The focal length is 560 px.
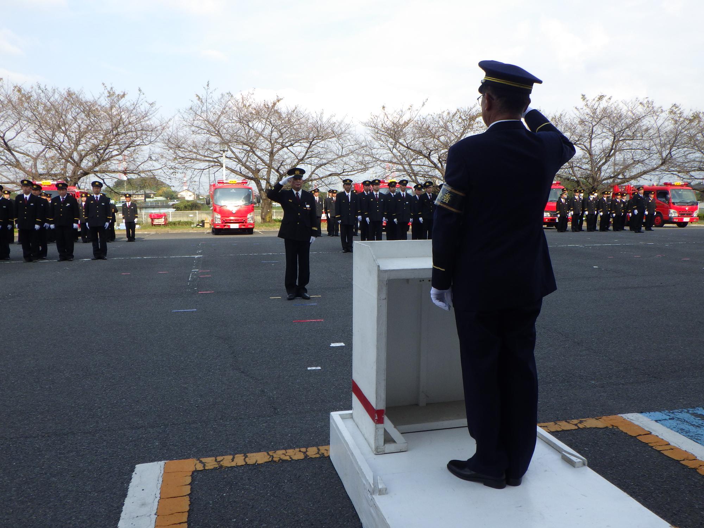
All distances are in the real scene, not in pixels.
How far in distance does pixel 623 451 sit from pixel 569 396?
3.08 ft

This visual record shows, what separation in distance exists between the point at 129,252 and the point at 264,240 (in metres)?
5.89

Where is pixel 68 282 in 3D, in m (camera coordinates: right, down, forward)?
(-5.28, 0.35, 10.36)

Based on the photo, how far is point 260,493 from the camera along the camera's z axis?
282cm

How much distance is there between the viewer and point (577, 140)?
4253cm

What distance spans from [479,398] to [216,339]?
4039mm

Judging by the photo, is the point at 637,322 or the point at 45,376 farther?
the point at 637,322

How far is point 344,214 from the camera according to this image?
52.8 feet

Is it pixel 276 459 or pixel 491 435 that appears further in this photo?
pixel 276 459

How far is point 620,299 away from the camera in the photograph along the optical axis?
8.09 metres

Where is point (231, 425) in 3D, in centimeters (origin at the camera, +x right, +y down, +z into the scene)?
(-80, 106, 367)

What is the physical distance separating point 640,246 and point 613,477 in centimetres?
1612

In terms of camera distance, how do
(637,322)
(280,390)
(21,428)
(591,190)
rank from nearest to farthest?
(21,428) → (280,390) → (637,322) → (591,190)

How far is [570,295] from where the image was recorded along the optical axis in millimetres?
8492

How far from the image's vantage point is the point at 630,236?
22.1 metres

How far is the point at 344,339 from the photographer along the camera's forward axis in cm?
588

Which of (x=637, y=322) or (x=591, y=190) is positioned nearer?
(x=637, y=322)

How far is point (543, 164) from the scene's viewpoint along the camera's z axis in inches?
93.1

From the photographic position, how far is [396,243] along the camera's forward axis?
2.84 metres

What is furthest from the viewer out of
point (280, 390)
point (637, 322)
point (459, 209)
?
point (637, 322)

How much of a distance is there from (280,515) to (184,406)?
163cm

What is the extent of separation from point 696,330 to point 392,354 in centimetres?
474

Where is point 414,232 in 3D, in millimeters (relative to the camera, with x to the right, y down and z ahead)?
(2011, -1031, 18016)
